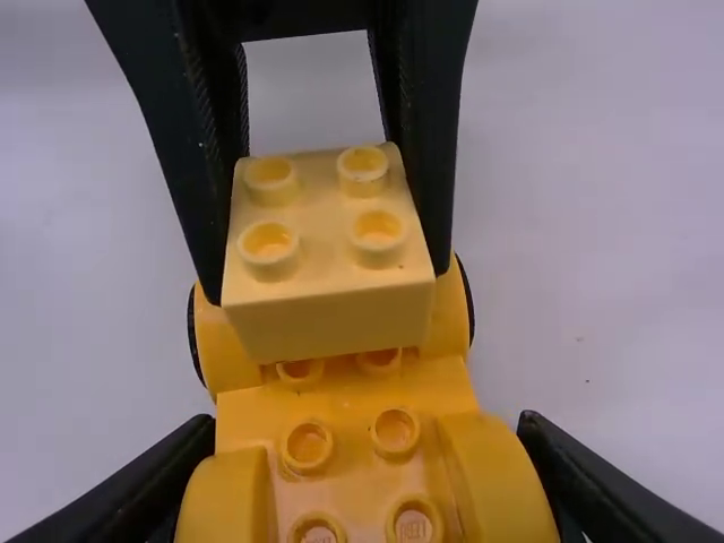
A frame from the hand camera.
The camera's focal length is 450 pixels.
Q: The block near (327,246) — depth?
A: 7.3 centimeters.
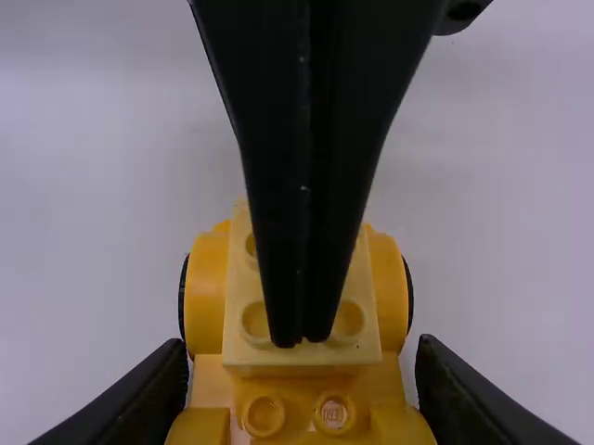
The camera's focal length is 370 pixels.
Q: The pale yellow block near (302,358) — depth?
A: 7.2 centimeters.
